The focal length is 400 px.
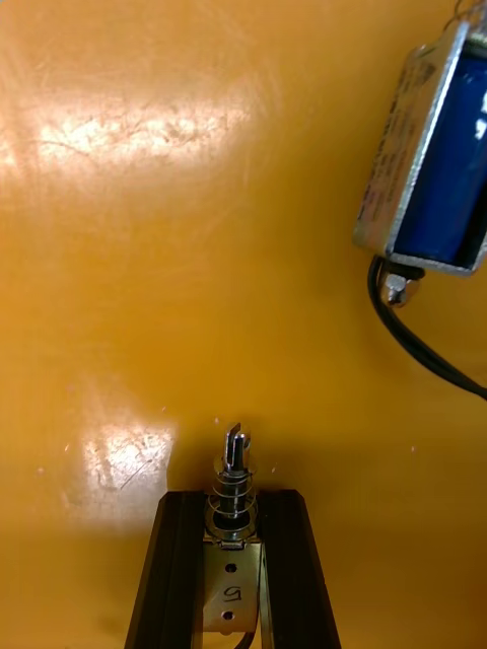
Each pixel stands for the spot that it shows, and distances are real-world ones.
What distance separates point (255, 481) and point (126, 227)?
2.63 inches

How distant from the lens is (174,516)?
89 millimetres

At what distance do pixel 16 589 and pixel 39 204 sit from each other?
0.113 metres

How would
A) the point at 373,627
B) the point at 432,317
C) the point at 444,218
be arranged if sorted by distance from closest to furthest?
the point at 444,218
the point at 432,317
the point at 373,627

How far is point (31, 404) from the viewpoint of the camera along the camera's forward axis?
0.093 meters

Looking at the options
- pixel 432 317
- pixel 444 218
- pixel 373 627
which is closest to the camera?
pixel 444 218

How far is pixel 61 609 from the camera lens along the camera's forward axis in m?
0.119

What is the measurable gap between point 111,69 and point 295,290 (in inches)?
2.03

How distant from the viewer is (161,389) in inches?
3.53

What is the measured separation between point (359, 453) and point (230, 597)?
44 mm

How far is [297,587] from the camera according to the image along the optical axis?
72mm

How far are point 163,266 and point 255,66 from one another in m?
0.039

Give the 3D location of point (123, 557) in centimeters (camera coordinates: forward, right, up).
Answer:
(10.9, -3.1, -6.7)

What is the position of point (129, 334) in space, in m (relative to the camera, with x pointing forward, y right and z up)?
(0.085, -0.022, -0.004)

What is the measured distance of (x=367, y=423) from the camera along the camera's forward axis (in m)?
0.090

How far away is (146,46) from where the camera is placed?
66 millimetres

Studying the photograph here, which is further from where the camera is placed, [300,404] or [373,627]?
[373,627]

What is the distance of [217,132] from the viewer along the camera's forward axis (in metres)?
0.070

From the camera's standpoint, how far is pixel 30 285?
0.082 metres

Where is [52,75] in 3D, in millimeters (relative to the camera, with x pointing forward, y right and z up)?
(68, -31, 42)

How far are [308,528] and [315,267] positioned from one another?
56 millimetres

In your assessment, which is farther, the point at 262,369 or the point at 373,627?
the point at 373,627

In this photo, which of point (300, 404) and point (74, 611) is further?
point (74, 611)
